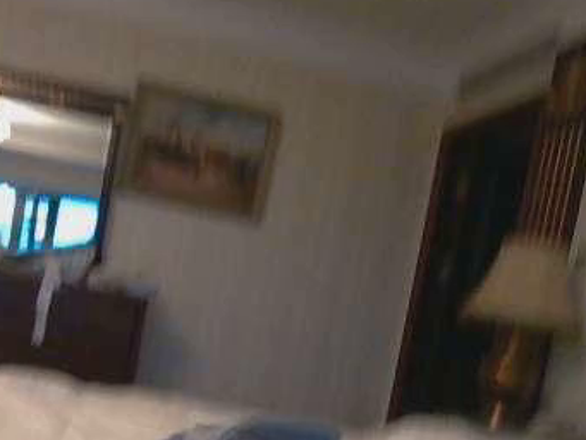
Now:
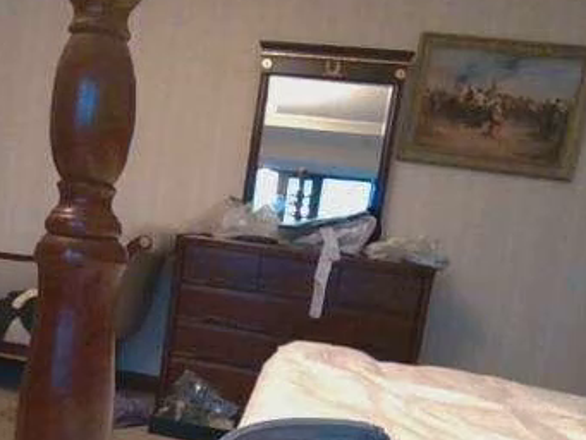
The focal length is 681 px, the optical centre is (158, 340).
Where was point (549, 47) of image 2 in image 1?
[241, 106]
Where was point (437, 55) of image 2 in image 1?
[150, 101]
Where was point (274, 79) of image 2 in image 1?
[1, 106]
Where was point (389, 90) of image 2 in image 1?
[109, 128]
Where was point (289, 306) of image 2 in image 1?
[12, 331]
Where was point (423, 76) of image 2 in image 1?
[138, 119]
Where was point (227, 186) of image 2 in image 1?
out of view
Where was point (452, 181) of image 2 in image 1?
[165, 216]
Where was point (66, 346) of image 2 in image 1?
out of view
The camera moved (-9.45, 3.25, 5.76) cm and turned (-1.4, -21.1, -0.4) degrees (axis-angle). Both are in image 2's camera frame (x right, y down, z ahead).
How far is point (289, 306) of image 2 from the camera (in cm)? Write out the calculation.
In image 1: (12, 331)
Lens distortion: small
With the camera's turn undone = (12, 331) rotated by (1.4, 21.1, 0.4) degrees = (266, 314)
Parallax in x = 266 − 289 = -23 px
Pixels from centre = 266 − 158 = 108 px
Depth = (focal length × move right − pixels from centre × move ahead) / parallax = (681 × (-9.45) − 108 × 5.76) / (-23) = (-6435.45 − 622.08) / (-23) = -7057.53 / (-23) = 306.8 cm
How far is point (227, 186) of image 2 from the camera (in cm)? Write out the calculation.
In image 1: out of view, so can't triangulate
Estimated depth ≈ 357.5 cm
